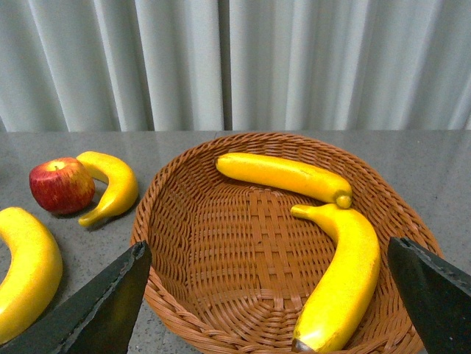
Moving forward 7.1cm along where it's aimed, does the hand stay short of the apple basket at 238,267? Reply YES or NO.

YES

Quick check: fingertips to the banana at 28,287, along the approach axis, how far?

84mm

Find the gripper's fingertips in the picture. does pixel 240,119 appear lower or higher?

higher

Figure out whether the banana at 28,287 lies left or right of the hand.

left

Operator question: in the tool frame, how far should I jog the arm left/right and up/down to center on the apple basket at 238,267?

left by 6mm and down by 145mm

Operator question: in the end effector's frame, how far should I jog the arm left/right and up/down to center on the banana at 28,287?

left by 177mm and down by 124mm

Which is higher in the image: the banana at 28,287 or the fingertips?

the fingertips

